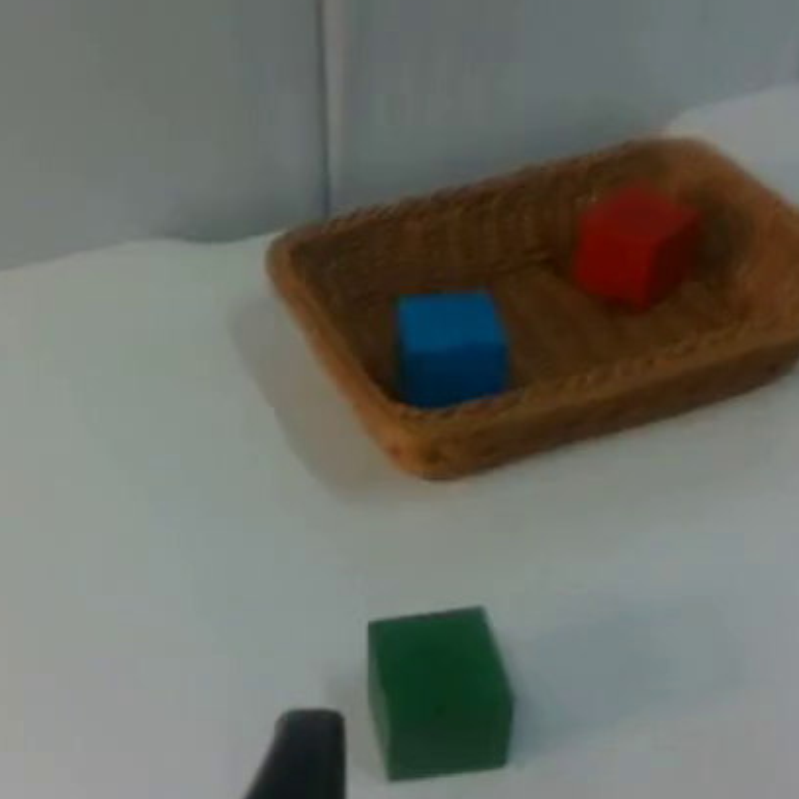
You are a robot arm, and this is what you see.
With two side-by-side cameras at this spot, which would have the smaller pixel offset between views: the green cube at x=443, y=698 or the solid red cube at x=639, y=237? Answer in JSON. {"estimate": "the solid red cube"}
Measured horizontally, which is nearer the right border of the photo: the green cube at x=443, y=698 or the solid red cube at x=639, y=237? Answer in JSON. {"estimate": "the solid red cube"}
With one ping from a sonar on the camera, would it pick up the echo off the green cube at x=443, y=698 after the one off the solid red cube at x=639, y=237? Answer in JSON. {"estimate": "no"}
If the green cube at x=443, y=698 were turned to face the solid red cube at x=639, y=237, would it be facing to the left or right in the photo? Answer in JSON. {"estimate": "right"}
